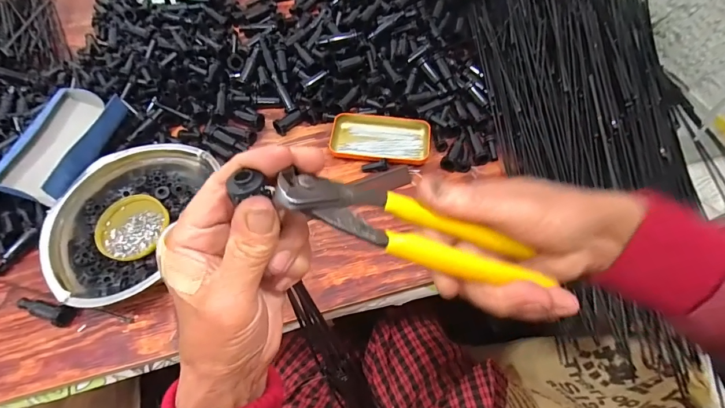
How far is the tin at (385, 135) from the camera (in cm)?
56.4
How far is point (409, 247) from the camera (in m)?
0.196
